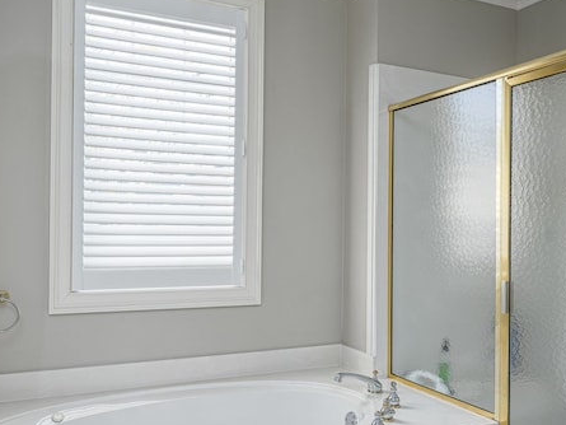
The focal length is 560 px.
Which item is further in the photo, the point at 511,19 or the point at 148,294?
the point at 511,19

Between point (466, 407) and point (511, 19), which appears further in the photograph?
point (511, 19)

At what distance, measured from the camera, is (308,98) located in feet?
9.09

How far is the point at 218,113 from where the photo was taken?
2.54 meters

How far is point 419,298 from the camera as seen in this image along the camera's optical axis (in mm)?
2440

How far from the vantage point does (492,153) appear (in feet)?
6.94

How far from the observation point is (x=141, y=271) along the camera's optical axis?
2384mm

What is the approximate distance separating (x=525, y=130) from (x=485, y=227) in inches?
15.0

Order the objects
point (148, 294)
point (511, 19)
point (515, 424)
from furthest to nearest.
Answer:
point (511, 19) > point (148, 294) > point (515, 424)

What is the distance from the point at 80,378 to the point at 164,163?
97cm

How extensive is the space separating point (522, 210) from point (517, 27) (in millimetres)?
1475

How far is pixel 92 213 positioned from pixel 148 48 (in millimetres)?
749

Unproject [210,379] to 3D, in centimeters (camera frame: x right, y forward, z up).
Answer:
(-33, 249, -76)

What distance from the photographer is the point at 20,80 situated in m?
2.17

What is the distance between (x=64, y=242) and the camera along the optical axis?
87.5 inches

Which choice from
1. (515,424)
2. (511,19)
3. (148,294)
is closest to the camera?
(515,424)

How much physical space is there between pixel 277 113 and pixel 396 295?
3.34 feet

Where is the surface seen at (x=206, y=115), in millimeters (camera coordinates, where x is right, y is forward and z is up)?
(-345, 2520, 438)

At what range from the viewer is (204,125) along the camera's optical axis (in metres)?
2.52

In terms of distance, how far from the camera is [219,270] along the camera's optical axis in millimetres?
2559

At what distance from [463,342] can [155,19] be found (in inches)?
73.2

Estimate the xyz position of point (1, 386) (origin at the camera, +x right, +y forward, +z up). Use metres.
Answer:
(-1.10, 2.12, -0.68)

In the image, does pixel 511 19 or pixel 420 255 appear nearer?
pixel 420 255
